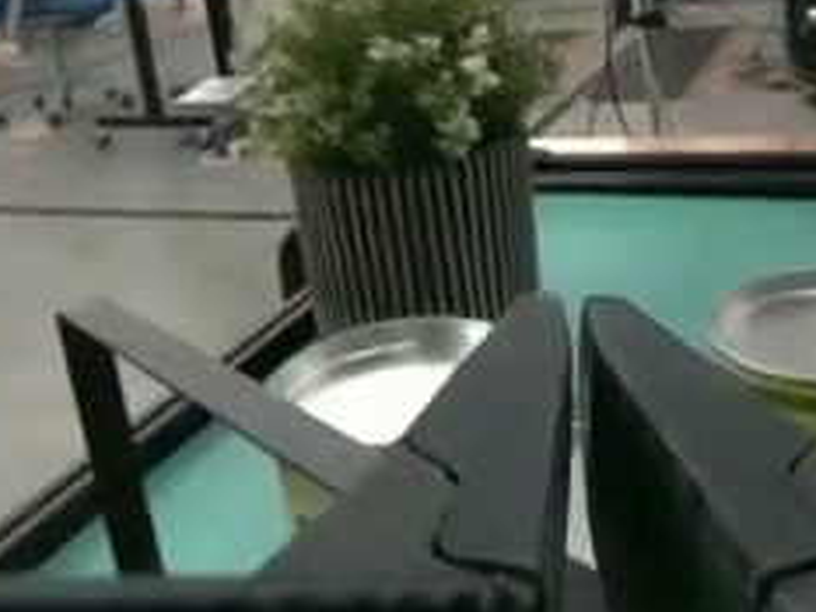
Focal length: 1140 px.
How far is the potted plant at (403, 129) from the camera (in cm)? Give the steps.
True size ≈ 14.0 cm
Opposite edges: (253, 129), (527, 129)
Size in the image = 527 - 253 = 274 px
Distance = focal length · true size / size in the image = 1140 · 14.0 / 274 = 58.2 cm
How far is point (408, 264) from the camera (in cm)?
57.9
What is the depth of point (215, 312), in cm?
295.5
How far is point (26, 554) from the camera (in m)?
0.469
